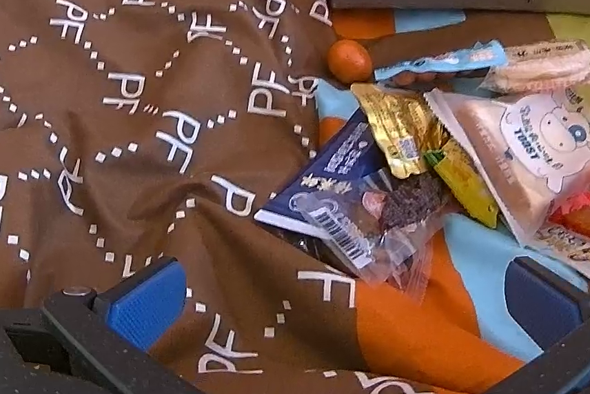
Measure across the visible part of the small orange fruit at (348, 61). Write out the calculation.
True size: about 3.3 cm
Endpoints: (328, 66), (370, 56)
Apparent size = sqrt((370 - 328)^2 + (66 - 56)^2) = 43 px
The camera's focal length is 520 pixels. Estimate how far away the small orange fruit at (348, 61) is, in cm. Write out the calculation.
Depth = focal length * true size / apparent size = 520 * 3.3 / 43 = 39.9 cm
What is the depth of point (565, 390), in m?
0.063
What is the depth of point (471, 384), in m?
0.175
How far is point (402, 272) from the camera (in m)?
0.245
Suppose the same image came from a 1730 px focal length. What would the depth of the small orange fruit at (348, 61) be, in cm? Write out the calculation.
Depth = focal length * true size / apparent size = 1730 * 3.3 / 43 = 132.8 cm
